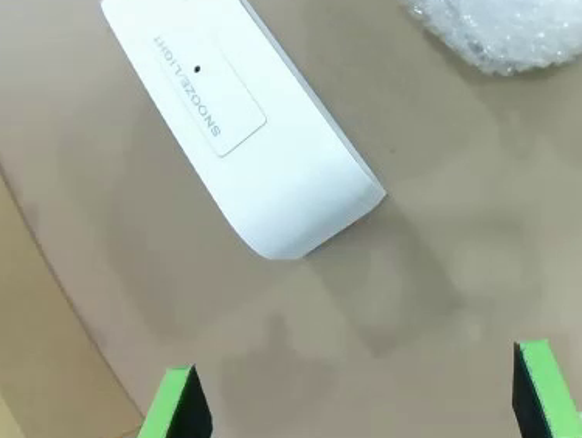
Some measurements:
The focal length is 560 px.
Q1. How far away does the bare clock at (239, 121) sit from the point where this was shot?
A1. 18.9 cm.

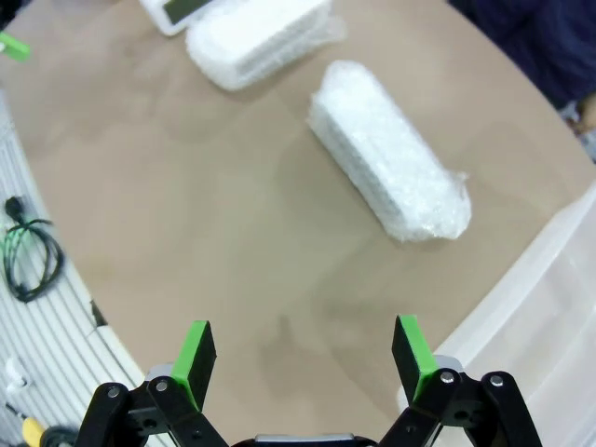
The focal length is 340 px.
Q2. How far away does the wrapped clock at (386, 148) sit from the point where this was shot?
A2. 26.0 cm.

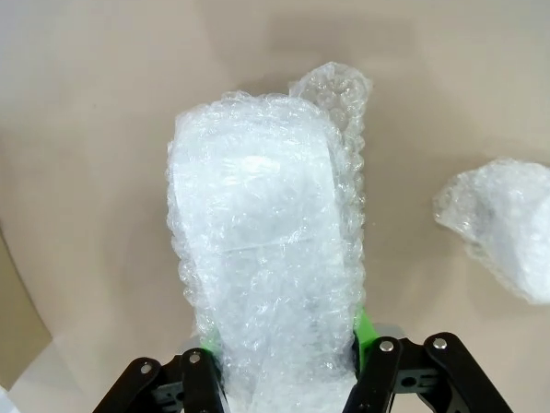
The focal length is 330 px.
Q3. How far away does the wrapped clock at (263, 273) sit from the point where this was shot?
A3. 9.6 cm.

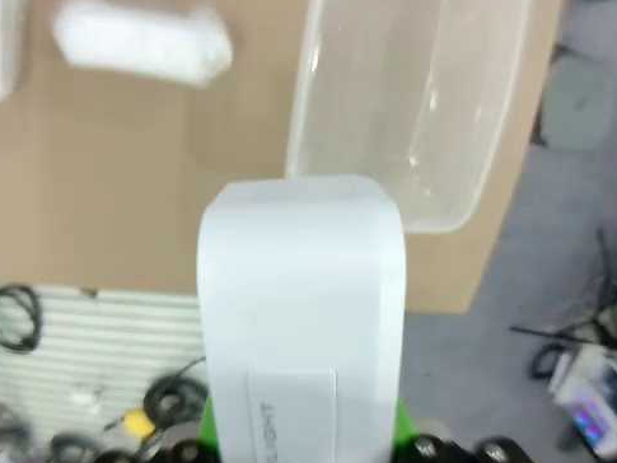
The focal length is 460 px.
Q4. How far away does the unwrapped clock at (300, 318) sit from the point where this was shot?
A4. 9.3 cm.

